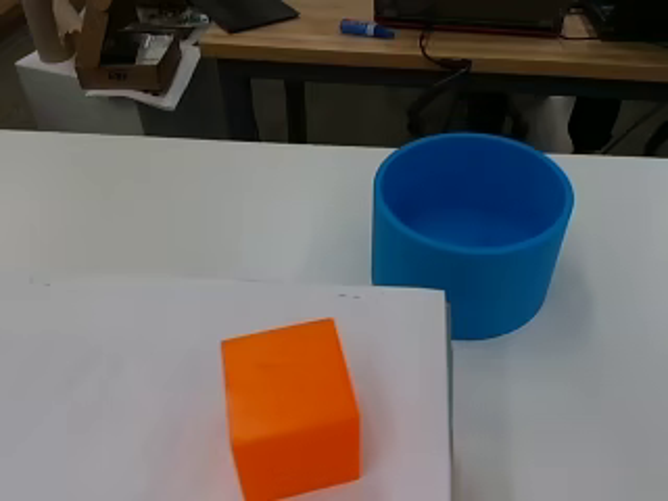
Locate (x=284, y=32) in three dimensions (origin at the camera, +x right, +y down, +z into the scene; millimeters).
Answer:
(-103, -434, 1264)

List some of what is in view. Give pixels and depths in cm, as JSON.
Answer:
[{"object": "wooden desk", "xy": [314, 44], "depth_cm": 122.0}, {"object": "blue cup", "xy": [476, 224], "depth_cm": 64.1}, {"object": "orange cube", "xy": [293, 408], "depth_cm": 24.7}]

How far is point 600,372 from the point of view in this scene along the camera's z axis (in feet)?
1.699

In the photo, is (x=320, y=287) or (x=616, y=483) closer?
(x=320, y=287)

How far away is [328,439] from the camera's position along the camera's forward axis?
25.0cm

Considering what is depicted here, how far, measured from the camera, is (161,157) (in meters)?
0.755

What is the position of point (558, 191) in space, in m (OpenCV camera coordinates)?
(0.188, -0.051, 0.542)

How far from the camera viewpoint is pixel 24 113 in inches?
100.01

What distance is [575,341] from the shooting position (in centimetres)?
54.1

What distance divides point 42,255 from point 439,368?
47.3 centimetres

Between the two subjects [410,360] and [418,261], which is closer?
[410,360]

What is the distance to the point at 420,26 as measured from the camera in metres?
1.250

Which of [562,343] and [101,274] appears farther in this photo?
[101,274]

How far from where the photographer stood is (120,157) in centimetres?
75.6

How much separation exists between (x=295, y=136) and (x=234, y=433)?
1.786m

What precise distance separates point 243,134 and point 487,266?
995mm

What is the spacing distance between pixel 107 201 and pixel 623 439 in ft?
1.803

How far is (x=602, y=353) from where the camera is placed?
53.2 centimetres
